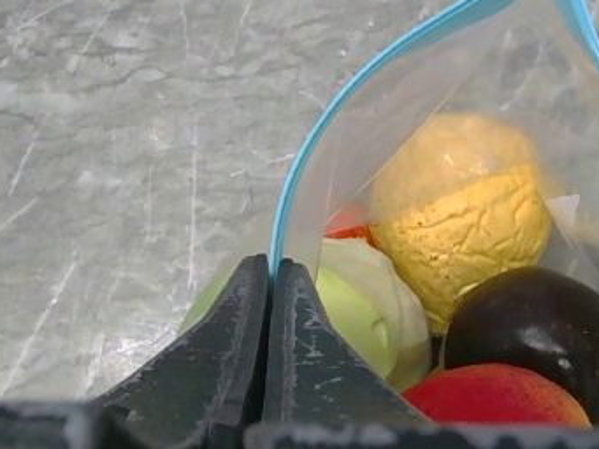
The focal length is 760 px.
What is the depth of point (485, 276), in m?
0.281
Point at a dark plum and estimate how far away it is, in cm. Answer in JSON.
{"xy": [538, 323], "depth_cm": 24.2}
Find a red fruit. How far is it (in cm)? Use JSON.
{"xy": [490, 393], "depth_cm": 20.8}
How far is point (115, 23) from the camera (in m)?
0.410
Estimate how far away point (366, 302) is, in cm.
24.1
